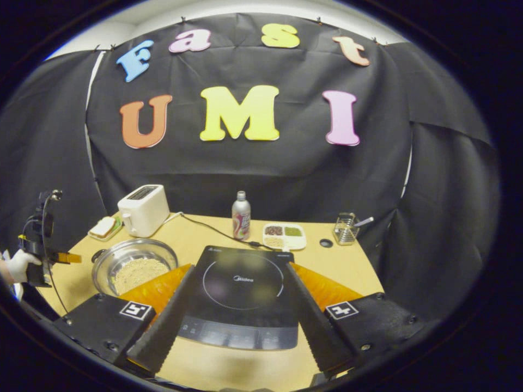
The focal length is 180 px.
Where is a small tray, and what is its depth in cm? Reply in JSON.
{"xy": [283, 238], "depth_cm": 62.3}
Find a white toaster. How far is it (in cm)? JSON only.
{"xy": [143, 206], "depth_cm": 59.0}
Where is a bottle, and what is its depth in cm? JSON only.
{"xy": [239, 207], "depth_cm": 59.1}
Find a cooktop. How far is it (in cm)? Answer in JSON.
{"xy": [239, 314], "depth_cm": 30.2}
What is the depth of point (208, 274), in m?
0.432
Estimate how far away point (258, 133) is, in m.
0.697
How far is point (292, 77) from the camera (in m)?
0.575
